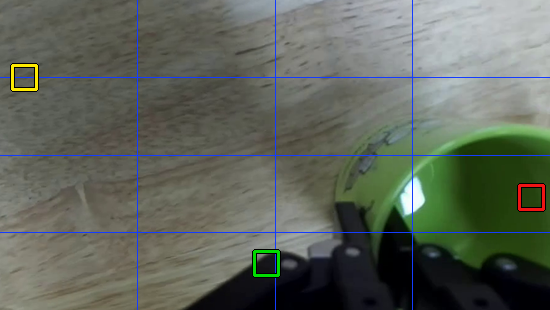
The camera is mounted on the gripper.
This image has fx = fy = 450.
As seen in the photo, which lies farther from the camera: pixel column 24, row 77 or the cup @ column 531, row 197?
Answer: pixel column 24, row 77
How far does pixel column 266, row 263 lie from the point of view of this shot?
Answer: 0.119m
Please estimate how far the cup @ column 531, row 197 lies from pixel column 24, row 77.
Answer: 0.240m
